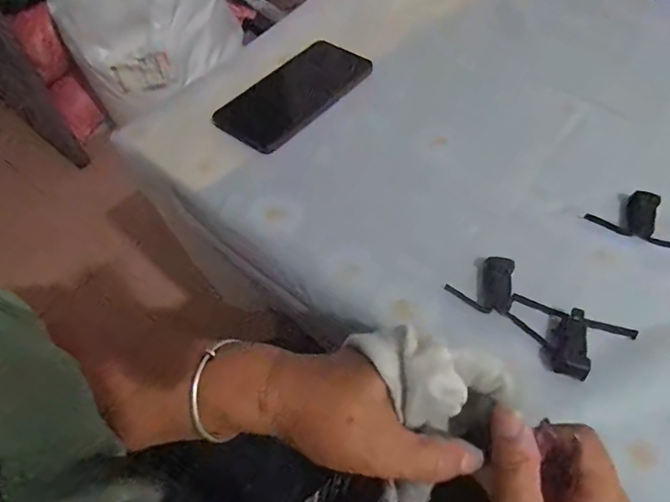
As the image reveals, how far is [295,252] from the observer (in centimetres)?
38.2

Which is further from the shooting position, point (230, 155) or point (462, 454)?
point (230, 155)

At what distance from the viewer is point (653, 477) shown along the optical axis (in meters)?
0.281

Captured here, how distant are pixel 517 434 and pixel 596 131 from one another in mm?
338

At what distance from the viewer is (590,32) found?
21.03 inches

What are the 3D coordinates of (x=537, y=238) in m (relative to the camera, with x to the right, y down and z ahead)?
(0.163, -0.010, 0.383)

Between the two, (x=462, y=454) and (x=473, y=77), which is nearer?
(x=462, y=454)

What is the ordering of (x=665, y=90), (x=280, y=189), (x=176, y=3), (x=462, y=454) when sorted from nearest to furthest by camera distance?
(x=462, y=454), (x=280, y=189), (x=665, y=90), (x=176, y=3)

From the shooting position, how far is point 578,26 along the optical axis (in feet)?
1.769

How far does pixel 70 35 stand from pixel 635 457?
3.907 feet

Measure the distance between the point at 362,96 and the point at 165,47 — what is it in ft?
2.150

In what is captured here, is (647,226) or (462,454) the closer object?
(462,454)

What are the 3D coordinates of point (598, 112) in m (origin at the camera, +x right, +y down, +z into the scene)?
(0.257, -0.135, 0.463)

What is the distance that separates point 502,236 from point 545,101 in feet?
0.572

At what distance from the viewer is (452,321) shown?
0.340 metres

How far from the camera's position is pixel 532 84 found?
48.2 cm

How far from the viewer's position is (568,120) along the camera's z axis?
0.455 m

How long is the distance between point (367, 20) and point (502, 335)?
0.392 metres

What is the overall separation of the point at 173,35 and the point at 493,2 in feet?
2.210

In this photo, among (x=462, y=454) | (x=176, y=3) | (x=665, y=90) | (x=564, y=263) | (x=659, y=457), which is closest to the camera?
(x=462, y=454)

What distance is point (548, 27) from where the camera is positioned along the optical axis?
533 millimetres

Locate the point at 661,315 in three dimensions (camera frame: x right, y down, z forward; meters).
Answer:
(0.234, 0.047, 0.341)

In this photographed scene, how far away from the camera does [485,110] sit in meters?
0.459
